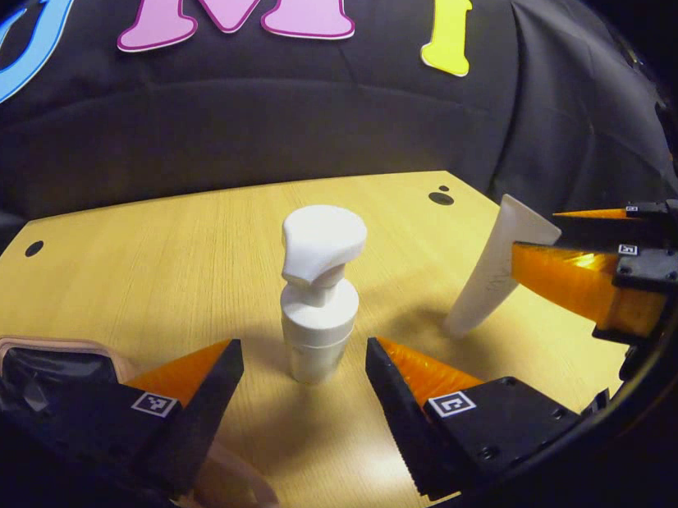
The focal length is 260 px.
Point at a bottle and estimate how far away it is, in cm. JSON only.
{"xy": [325, 231], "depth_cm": 10.2}
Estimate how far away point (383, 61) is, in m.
0.354
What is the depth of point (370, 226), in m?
0.409
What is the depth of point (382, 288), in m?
0.305
